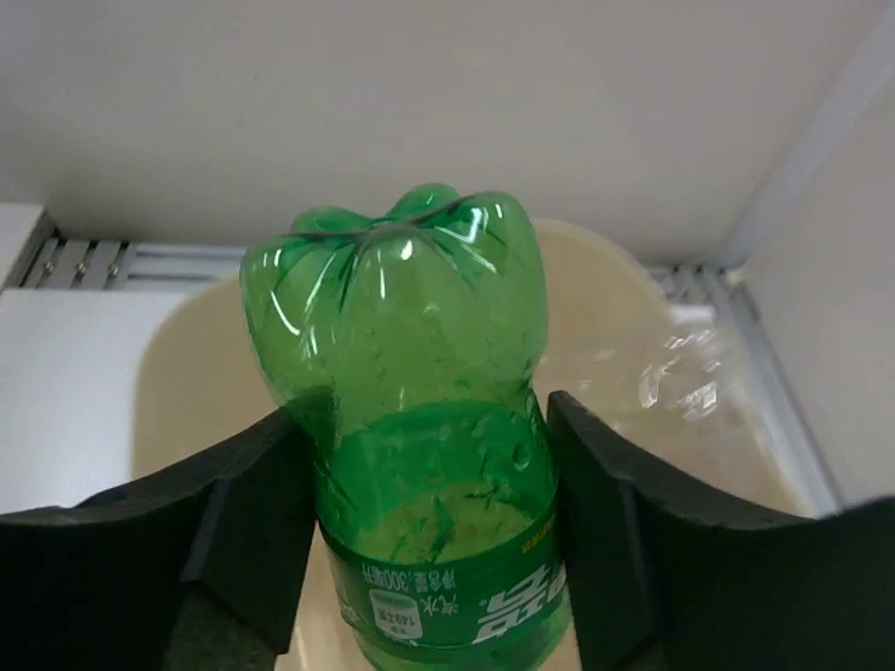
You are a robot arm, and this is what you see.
After a 0.05 m push forward along its pointing axis, is the end effector still shy of the bin located at 162,371?
1. Yes
2. No
Answer: 2. No
The bin located at 162,371, left or right of the fingertips, and how much?
1. 0.099 m to the right
2. 0.099 m to the left
Answer: 2. 0.099 m to the left
How far is the green bottle located at 407,350 displaced sideways from the gripper fingers?
Answer: 0.004 m to the left
what sideways move puts the gripper in line with the green label located at 455,615?
Answer: 0.005 m to the right
